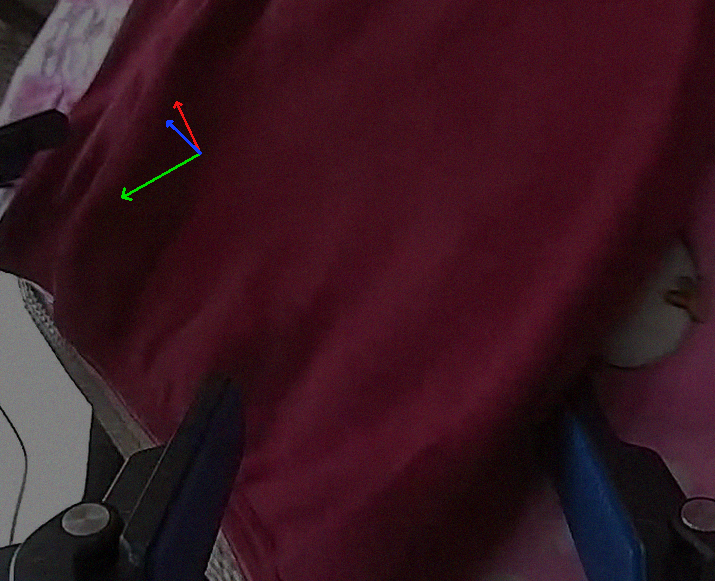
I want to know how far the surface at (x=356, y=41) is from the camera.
approximately 19.1 cm

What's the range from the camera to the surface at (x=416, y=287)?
approximately 14.4 cm

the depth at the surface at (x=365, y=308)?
approximately 15.3 cm

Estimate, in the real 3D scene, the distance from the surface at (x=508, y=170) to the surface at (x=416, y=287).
approximately 3.3 cm

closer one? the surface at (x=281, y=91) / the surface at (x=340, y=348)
the surface at (x=340, y=348)

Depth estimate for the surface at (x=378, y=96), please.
approximately 17.8 cm

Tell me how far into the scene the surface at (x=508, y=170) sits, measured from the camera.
approximately 14.1 cm

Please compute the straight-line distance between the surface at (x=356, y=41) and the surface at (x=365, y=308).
approximately 9.0 cm

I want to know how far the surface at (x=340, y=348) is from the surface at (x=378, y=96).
approximately 7.3 cm

